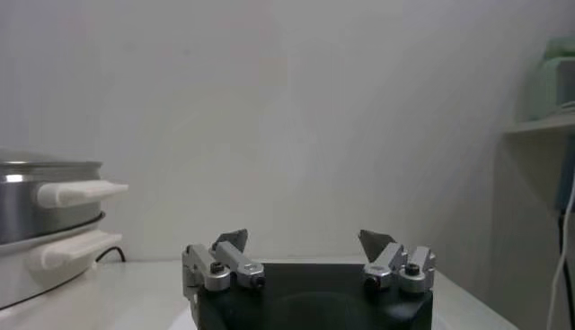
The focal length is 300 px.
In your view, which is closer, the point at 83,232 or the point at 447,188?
the point at 83,232

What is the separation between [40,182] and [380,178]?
22.86 inches

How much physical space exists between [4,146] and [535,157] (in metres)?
1.19

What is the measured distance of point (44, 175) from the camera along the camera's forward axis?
287 mm

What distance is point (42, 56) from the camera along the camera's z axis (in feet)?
2.12

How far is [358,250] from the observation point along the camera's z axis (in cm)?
66.7

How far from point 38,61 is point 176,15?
325mm

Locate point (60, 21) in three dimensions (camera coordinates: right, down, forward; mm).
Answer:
(-507, -318, 643)

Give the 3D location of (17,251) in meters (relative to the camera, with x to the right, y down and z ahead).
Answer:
(-0.248, 0.077, 0.265)

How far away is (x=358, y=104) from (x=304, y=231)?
307 mm

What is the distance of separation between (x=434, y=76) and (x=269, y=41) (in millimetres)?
371

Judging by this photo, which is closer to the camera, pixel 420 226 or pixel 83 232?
pixel 83 232

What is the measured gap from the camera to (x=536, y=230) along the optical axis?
669 millimetres

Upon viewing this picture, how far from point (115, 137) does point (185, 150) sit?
0.16m

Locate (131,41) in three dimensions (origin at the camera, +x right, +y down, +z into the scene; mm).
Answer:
(-351, -275, 644)

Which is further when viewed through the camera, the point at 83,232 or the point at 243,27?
the point at 243,27

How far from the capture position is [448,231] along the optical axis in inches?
26.39

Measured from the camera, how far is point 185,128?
0.65 metres

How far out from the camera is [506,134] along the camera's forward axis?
2.147ft

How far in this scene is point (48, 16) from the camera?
2.108 feet

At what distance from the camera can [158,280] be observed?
54.6cm
